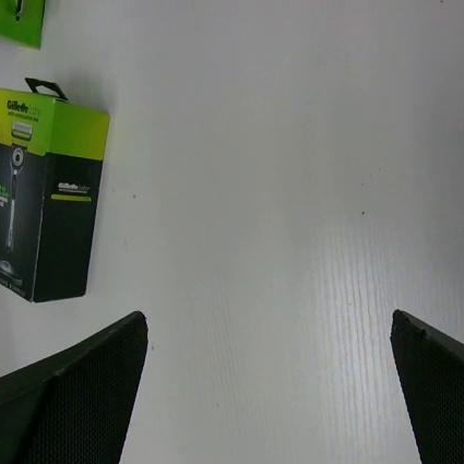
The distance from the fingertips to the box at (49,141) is 30.4 centimetres.
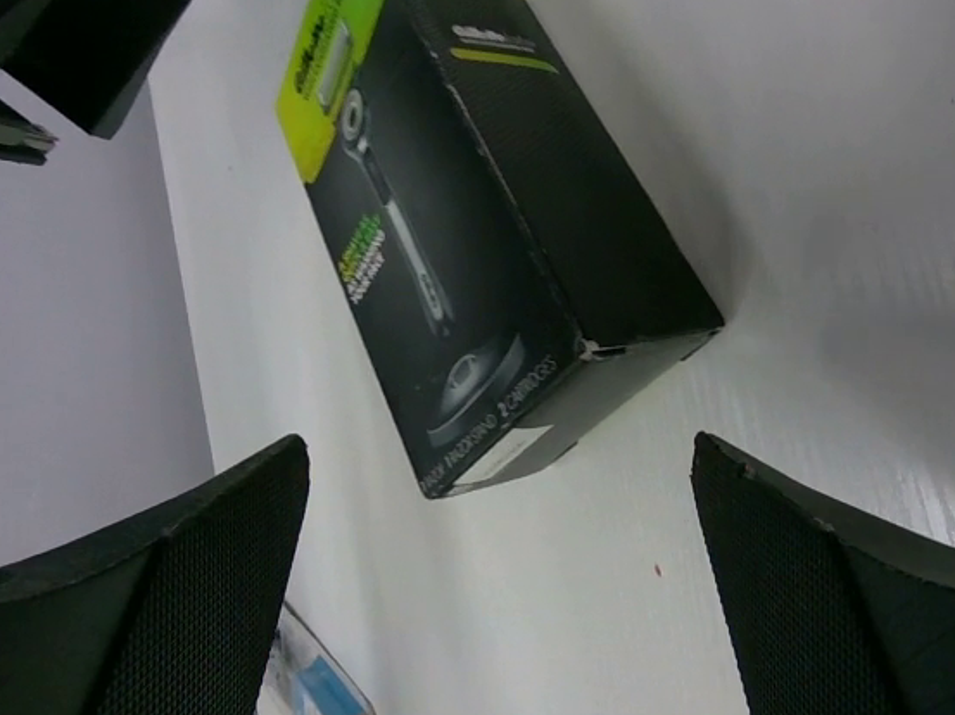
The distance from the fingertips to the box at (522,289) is 4.3 centimetres.
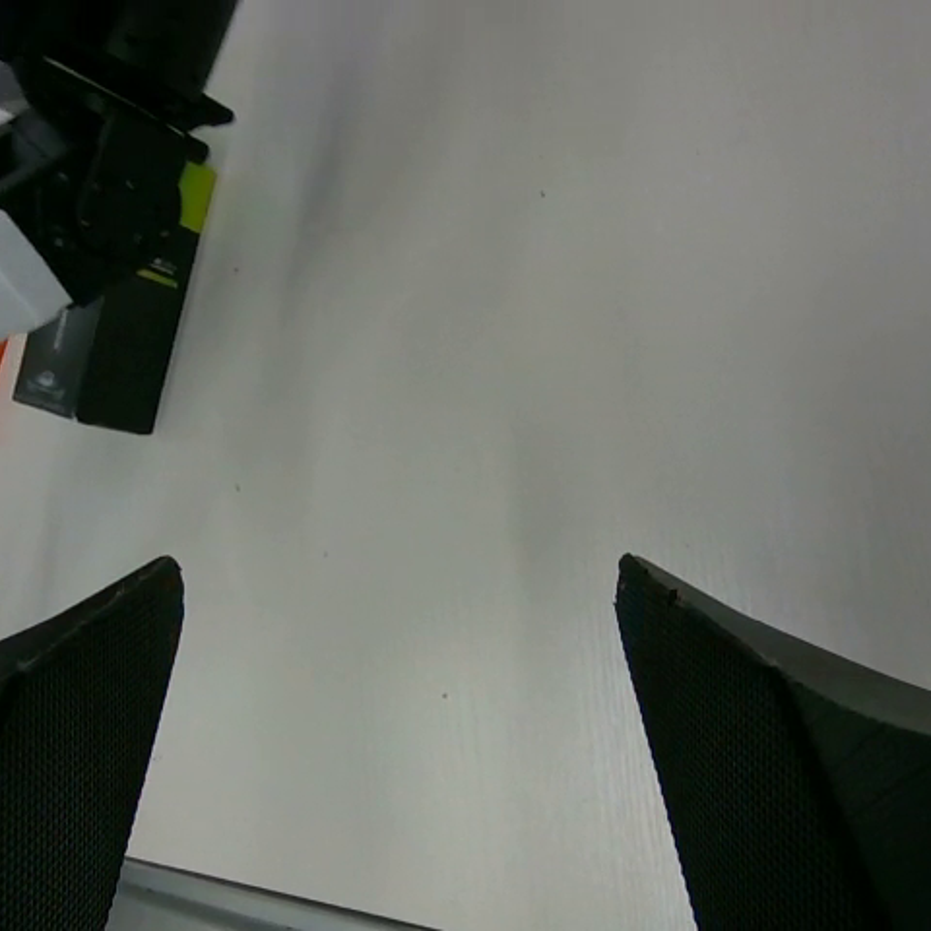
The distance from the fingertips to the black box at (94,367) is 37.1 centimetres.
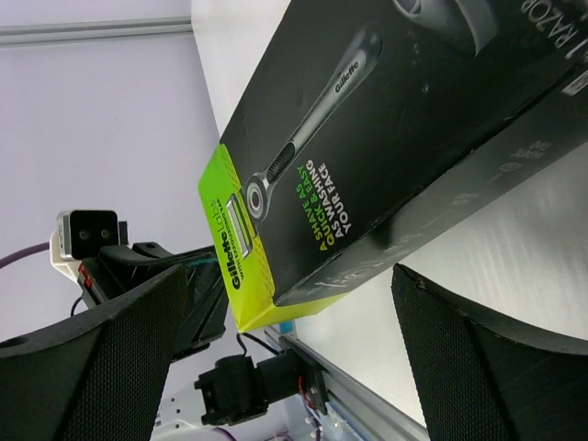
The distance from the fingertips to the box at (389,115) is 7.4 centimetres.
